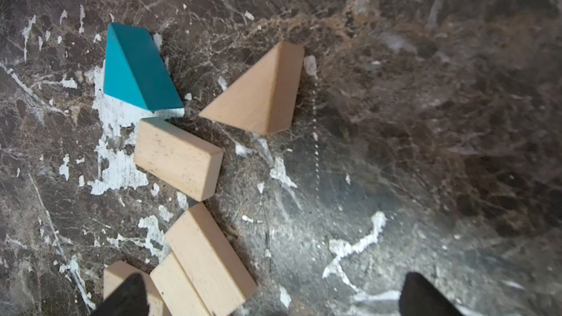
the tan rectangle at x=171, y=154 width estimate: 1.3 inches
